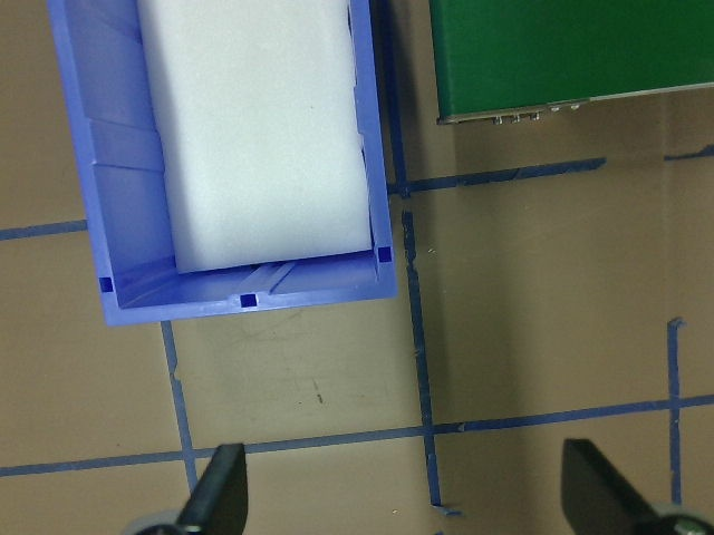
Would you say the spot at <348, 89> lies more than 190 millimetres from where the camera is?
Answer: Yes.
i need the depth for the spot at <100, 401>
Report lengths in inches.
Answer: Around 19.8 inches.
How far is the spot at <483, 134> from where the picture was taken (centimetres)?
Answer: Around 45.3 centimetres.
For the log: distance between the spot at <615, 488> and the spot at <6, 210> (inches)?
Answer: Around 21.1 inches.
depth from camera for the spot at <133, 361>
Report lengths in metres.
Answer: Around 0.495 metres.
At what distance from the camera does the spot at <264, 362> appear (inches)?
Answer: Around 19.4 inches.
